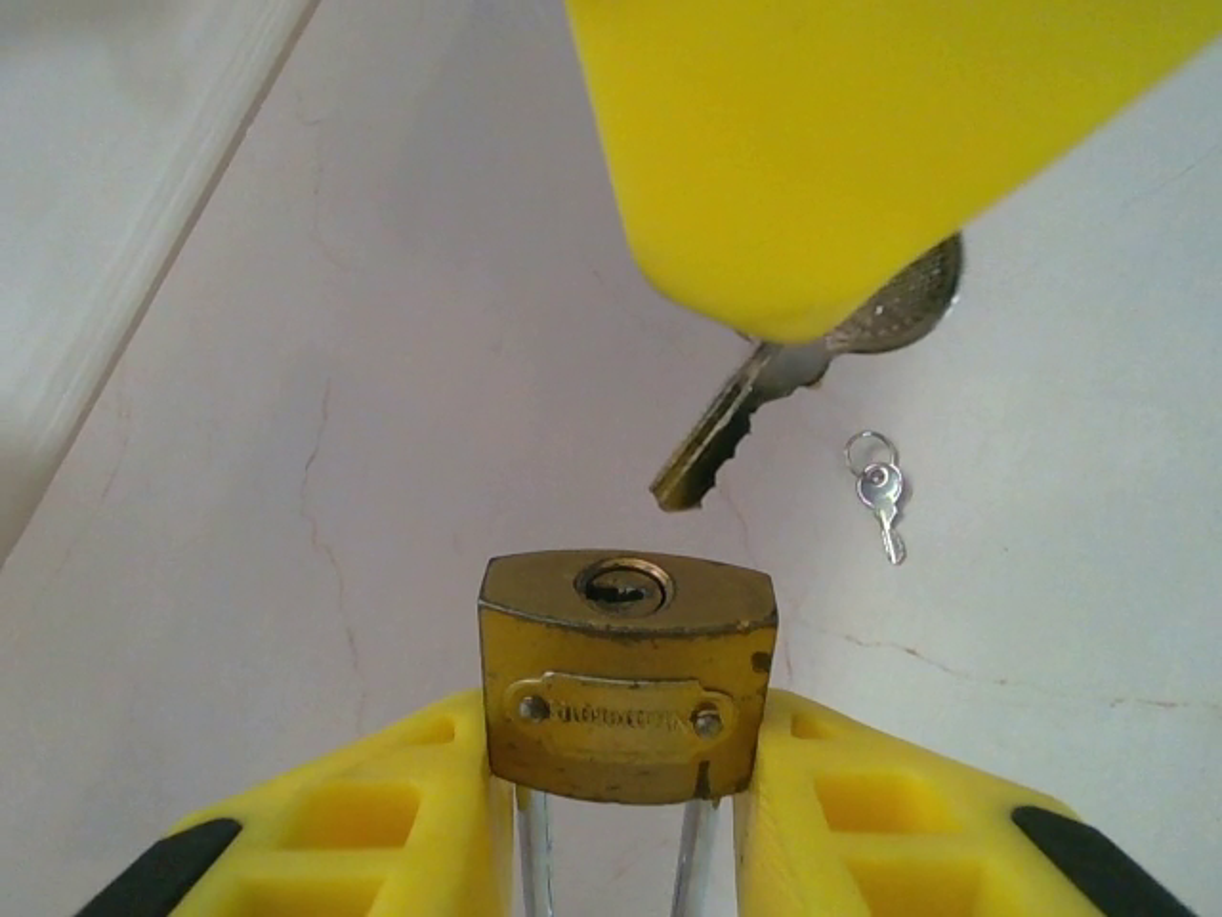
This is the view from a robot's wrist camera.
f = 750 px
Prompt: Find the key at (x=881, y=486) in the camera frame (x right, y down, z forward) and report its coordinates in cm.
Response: 8.1, 0.9, 22.7

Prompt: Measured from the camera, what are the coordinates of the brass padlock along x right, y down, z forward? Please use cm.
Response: 0.1, 1.9, 7.1

